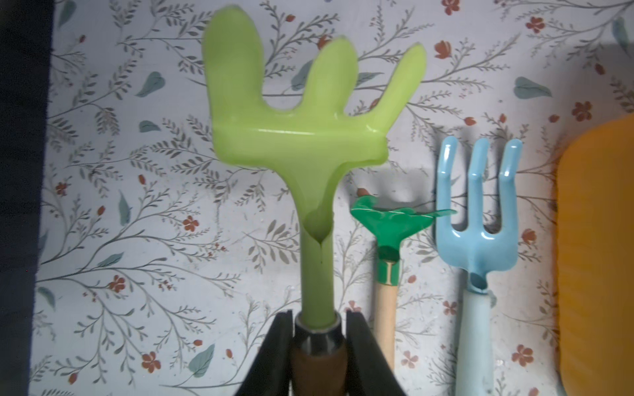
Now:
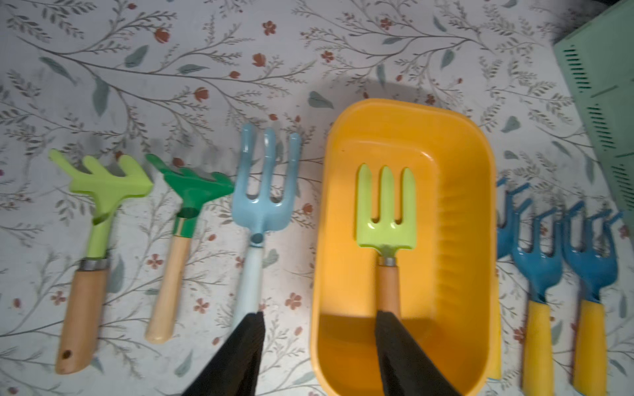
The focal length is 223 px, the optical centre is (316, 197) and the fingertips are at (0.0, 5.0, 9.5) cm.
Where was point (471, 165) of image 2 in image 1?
out of view
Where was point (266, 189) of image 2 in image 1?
[476, 217]
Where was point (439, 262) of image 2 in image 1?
out of view
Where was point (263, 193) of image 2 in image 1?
[473, 222]
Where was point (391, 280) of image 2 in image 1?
out of view
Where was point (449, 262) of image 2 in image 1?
out of view
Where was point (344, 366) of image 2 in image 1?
out of view
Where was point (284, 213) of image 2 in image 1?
[507, 247]
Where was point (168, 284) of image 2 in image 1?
[385, 342]
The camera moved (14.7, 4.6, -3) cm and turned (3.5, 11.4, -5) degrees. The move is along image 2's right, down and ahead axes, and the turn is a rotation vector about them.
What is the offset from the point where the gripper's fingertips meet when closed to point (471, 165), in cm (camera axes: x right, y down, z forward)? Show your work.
Match in image 1: out of view, so can't triangulate
Depth by eye ≈ 22.7 cm
Right of the camera ≈ 15.8 cm
Down from the camera ≈ -3.1 cm
From the fingertips = (right, down, depth) − fingertips = (15.8, -3.1, 22.7) − (0.0, 5.0, 9.5) = (15.8, -8.1, 13.2) cm
Between the fingers? no
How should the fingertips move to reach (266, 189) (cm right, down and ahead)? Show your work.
Match in image 1: (476, 217)
Lens distortion: small
Without the rotation = (476, 217) rotated by (-3.5, -11.4, 5) degrees = (415, 239)
Shift in x = 415 − 266 = 149 px
Pixels from centre = 415 − 316 = 99 px
Depth = (focal length × move right − pixels from centre × move ahead) ÷ shift = (223 × 14.7 − 99 × (-3)) ÷ 149 = (3278.1 − (-297)) ÷ 149 = 3575.1 ÷ 149 = 24.0 cm
Right of the camera = (x − centre x) × depth ÷ focal length = (266 − 316) × 24.0 ÷ 223 = -5.4 cm
Down from the camera = (y − centre y) × depth ÷ focal length = (189 − 197) × 24.0 ÷ 223 = -0.9 cm
From the fingertips = (right, down, depth) − fingertips = (-5.4, -0.9, 24.0) − (0.0, 5.0, 9.5) = (-5.4, -5.9, 14.5) cm
Between the fingers? no
